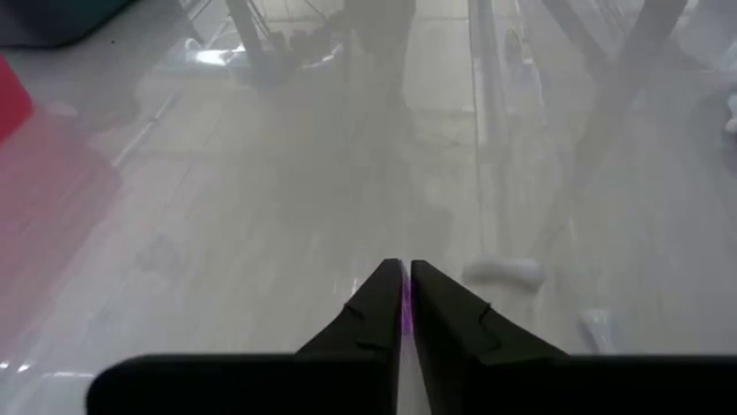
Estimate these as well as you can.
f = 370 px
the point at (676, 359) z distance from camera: 3.6 centimetres
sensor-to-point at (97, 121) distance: 19.4 centimetres
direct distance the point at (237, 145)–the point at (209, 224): 4.5 centimetres
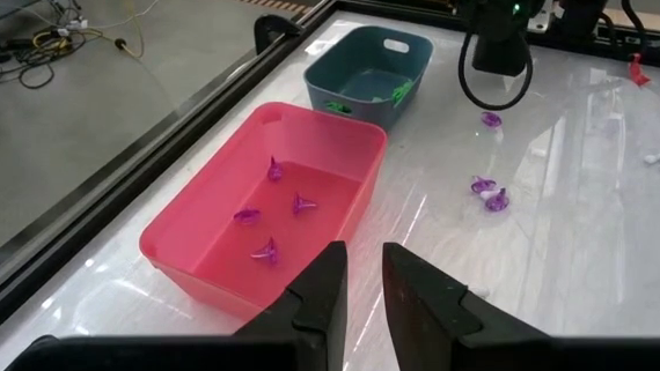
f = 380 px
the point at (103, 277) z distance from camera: 30.9 centimetres
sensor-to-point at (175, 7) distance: 273.7 centimetres
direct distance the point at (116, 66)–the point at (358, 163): 236.7 centimetres
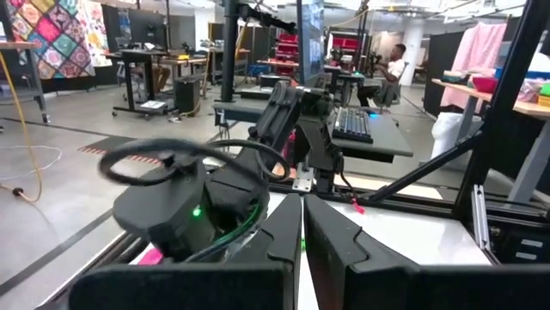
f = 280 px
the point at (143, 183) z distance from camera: 23.4 centimetres
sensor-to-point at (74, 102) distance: 462.1 centimetres
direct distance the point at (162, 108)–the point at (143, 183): 433.3 centimetres
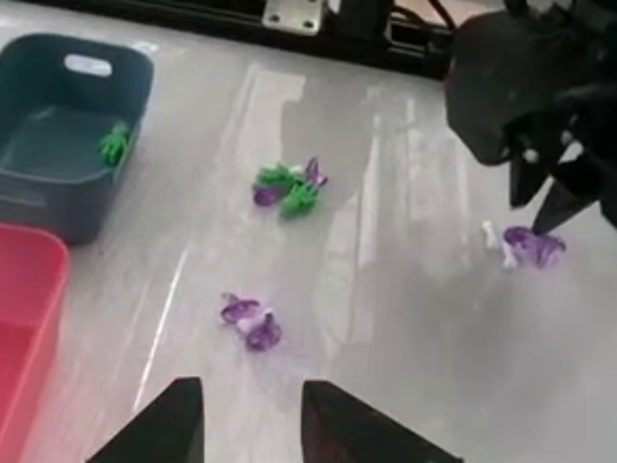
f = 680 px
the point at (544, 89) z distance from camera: 36.3 centimetres
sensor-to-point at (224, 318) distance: 39.2 centimetres
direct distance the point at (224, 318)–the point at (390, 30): 36.6 centimetres
